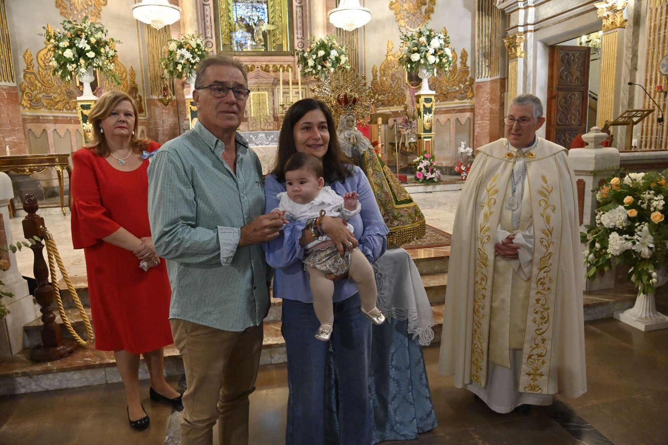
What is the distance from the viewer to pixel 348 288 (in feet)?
6.19

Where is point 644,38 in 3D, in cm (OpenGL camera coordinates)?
(515, 305, -766)

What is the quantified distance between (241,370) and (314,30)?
10.5 metres

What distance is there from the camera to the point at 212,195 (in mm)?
1732

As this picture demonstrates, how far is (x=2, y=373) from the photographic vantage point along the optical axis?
314 cm

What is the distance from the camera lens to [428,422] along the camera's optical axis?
2621mm

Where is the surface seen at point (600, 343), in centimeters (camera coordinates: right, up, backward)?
(215, -98, -374)

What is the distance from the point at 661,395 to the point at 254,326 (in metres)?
2.74

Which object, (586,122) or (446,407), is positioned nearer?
(446,407)

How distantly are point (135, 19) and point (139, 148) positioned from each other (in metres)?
9.85

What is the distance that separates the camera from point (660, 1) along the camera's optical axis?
724 centimetres

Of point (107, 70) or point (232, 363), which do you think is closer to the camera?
point (232, 363)

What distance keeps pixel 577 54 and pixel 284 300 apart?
34.9ft

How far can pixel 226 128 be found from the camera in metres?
1.79

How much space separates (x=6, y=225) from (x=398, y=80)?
9911 millimetres

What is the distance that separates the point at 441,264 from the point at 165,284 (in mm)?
2867

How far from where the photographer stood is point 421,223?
2496mm

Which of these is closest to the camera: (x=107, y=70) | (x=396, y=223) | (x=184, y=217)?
(x=184, y=217)

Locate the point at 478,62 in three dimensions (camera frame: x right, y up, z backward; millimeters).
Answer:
(3467, 3843, -11070)

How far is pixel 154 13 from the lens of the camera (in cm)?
838

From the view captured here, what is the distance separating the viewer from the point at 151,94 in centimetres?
1101

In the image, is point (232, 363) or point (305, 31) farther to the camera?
point (305, 31)

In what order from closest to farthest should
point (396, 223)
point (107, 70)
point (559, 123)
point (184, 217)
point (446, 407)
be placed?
point (184, 217) → point (396, 223) → point (446, 407) → point (107, 70) → point (559, 123)
